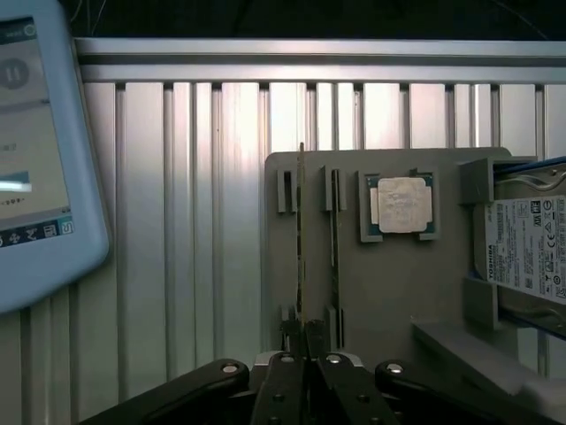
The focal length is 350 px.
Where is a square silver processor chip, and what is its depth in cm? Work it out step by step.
Pixel: (403, 197)
Edge pixels: (404, 177), (404, 232)
Apparent size = 232 − 177 = 55 px
Actual size ≈ 4.3 cm
Depth = focal length × actual size ÷ apparent size = 350 × 4.3 ÷ 55 = 27.4 cm
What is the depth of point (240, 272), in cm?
28.8
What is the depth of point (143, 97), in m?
0.289
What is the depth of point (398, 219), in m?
0.271
